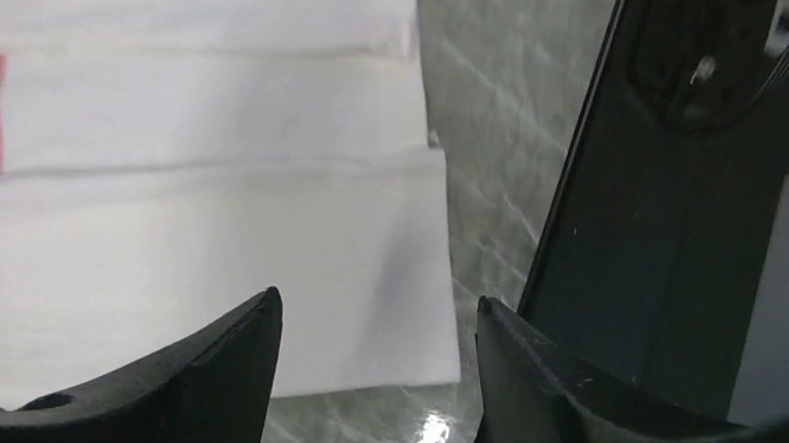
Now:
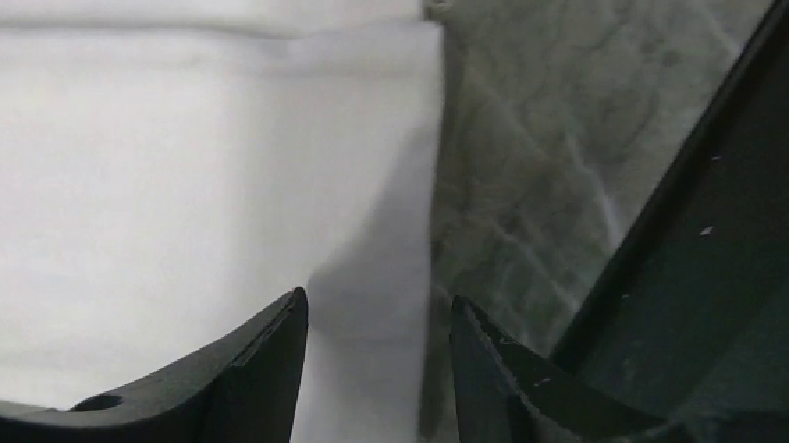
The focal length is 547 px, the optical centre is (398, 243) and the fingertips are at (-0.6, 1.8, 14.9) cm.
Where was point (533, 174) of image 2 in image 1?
[491, 215]
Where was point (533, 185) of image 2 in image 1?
[492, 220]
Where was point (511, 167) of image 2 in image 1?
[480, 213]
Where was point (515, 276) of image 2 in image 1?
[492, 268]
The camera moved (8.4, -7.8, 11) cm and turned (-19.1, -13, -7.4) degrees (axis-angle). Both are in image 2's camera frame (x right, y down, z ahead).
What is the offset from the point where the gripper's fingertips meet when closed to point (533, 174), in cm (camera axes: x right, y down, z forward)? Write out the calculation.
In image 1: (491, 215)
Lens distortion: small
Corrected for the turn = (491, 215) rotated by (19.1, 13, 7.4) degrees = (656, 36)
Parallax in y = 36 − 174 = -138 px
Pixels from centre = 36 − 243 = -207 px
Depth = (focal length × move down − pixels from centre × move ahead) ÷ parallax = (547 × (-7.8) − (-207) × 11) ÷ (-138) = (-4266.6 − (-2277)) ÷ (-138) = -1989.6 ÷ (-138) = 14.4 cm
Right of the camera = (x − centre x) × depth ÷ focal length = (533 − 398) × 14.4 ÷ 547 = 3.6 cm
Down from the camera = (y − centre y) × depth ÷ focal length = (174 − 243) × 14.4 ÷ 547 = -1.8 cm
From the fingertips = (right, down, depth) − fingertips = (3.6, -1.8, 14.4) − (-0.6, 1.8, 14.9) = (4.2, -3.6, -0.5) cm
Would the fingertips close on that exact spot? no
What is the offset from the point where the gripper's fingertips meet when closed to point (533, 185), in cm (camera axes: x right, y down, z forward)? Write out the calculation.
In image 1: (492, 220)
Lens distortion: small
Corrected for the turn = (492, 220) rotated by (19.1, 13, 7.4) degrees = (656, 42)
Parallax in y = 42 − 185 = -143 px
Pixels from centre = 42 − 243 = -201 px
Depth = (focal length × move down − pixels from centre × move ahead) ÷ parallax = (547 × (-7.8) − (-201) × 11) ÷ (-143) = (-4266.6 − (-2211)) ÷ (-143) = -2055.6 ÷ (-143) = 14.4 cm
Right of the camera = (x − centre x) × depth ÷ focal length = (533 − 398) × 14.4 ÷ 547 = 3.6 cm
Down from the camera = (y − centre y) × depth ÷ focal length = (185 − 243) × 14.4 ÷ 547 = -1.5 cm
From the fingertips = (right, down, depth) − fingertips = (3.6, -1.5, 14.4) − (-0.6, 1.8, 14.9) = (4.2, -3.3, -0.5) cm
Would the fingertips close on that exact spot? no
